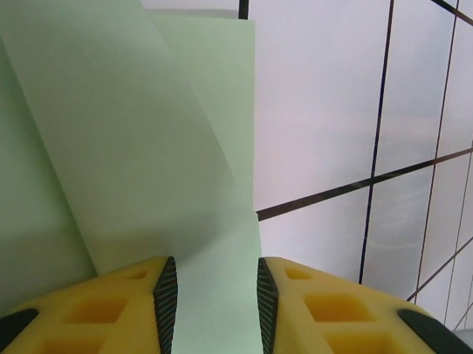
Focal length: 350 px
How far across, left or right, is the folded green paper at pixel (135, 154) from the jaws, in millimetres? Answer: left: 21 millimeters
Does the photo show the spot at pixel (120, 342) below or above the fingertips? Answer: below
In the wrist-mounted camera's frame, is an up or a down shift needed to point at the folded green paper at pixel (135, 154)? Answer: up
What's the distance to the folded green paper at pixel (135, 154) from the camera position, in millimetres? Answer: 91 millimeters
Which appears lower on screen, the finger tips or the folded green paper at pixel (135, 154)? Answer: the finger tips
